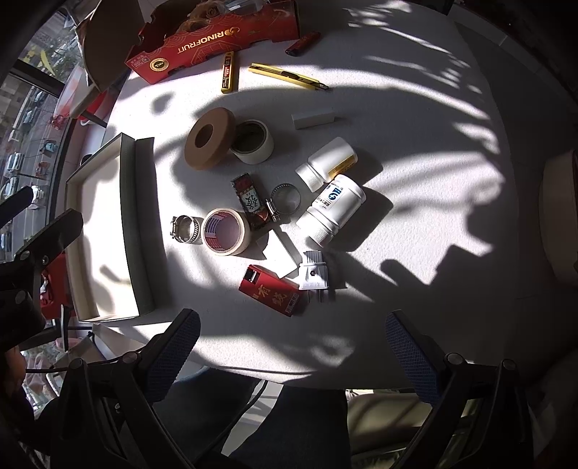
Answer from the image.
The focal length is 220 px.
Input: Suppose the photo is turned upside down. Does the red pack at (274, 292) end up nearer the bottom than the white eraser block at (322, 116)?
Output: no
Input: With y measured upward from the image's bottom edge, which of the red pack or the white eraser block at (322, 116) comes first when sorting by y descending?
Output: the white eraser block
